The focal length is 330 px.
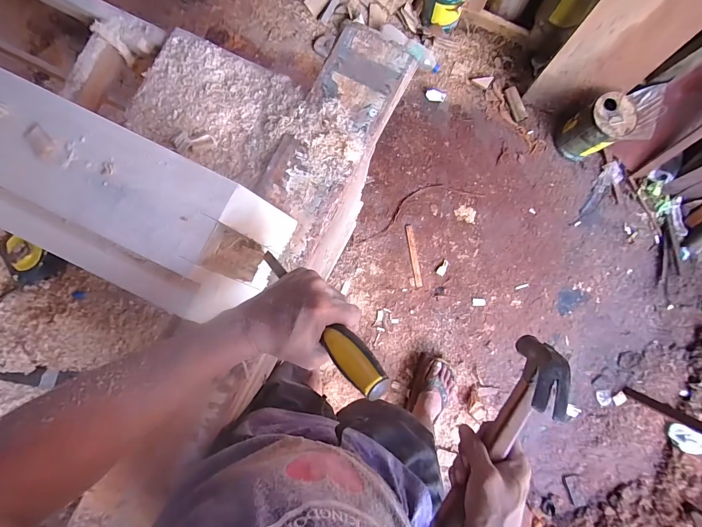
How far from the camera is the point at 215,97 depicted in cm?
51.4

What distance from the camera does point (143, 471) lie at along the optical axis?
1.422 feet

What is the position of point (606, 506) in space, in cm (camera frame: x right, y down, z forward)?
(95.1, 90.7, 124.5)

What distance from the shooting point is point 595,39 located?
1135 millimetres

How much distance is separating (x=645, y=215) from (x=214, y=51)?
173.2 cm

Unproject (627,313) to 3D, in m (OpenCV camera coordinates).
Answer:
(1.167, 0.212, 1.409)

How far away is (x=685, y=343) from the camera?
1.409 m

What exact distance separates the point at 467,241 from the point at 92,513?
1.284 meters

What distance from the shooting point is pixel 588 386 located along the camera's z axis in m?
1.341

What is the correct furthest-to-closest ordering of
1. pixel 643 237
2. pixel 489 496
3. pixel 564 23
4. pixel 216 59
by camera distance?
pixel 643 237
pixel 564 23
pixel 216 59
pixel 489 496

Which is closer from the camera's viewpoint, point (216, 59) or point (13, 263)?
point (13, 263)

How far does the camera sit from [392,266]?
1.315 metres

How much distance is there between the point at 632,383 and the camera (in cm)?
133.8

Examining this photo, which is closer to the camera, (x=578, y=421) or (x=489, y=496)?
(x=489, y=496)

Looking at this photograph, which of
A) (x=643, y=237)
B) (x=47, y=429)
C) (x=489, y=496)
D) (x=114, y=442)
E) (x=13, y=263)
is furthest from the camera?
(x=643, y=237)

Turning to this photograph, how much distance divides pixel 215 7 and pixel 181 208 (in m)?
1.512

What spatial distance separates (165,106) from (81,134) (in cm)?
14.8

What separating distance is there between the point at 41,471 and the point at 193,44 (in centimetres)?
57.7

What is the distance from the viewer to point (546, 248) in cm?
135.7

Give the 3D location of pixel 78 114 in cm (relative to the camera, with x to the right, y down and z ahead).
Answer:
(-32.8, -18.0, 40.3)

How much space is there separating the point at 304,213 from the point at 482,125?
4.051 feet

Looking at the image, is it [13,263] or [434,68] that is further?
[434,68]

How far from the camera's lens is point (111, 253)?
0.404 metres
